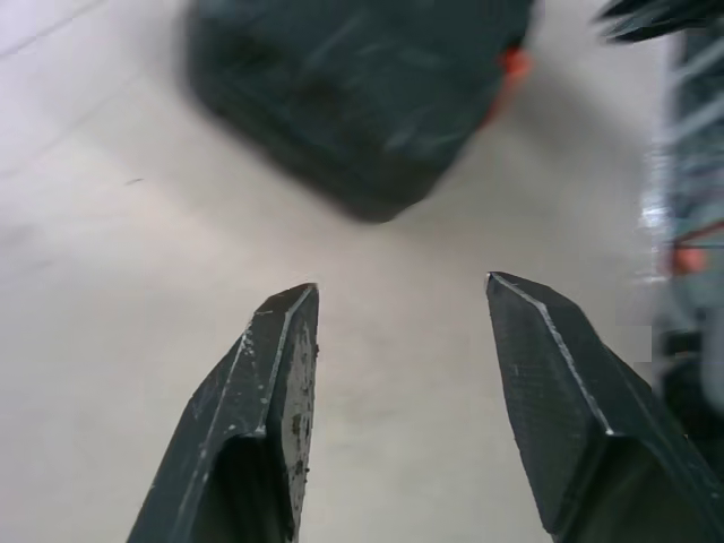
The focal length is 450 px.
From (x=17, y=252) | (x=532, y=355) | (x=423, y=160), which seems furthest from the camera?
(x=423, y=160)

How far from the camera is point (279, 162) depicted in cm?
20.8

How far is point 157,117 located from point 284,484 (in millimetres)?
172

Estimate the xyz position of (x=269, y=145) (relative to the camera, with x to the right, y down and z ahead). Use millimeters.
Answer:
(-41, -58, 203)

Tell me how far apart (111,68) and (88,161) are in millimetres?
45

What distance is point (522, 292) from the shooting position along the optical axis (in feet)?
0.270

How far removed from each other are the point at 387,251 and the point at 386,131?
62 mm

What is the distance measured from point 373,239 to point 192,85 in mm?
109

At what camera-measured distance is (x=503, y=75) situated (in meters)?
0.223

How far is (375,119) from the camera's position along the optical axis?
7.36 inches

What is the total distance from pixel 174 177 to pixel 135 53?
0.198 ft

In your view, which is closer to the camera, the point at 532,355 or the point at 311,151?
the point at 532,355

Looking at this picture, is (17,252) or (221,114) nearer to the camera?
(17,252)

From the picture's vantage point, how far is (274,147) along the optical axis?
0.668 ft

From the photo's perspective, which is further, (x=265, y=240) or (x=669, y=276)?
(x=669, y=276)

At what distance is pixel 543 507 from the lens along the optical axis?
71 mm

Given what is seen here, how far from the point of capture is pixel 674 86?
48.2cm

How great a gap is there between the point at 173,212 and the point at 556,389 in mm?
157

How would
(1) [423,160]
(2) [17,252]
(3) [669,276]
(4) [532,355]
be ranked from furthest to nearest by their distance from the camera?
1. (3) [669,276]
2. (1) [423,160]
3. (2) [17,252]
4. (4) [532,355]

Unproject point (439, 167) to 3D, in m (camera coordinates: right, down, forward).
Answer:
(0.035, -0.046, 0.198)

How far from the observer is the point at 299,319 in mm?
78

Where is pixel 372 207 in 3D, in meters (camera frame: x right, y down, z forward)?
(0.006, -0.032, 0.219)

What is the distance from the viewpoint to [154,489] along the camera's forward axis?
0.056 m
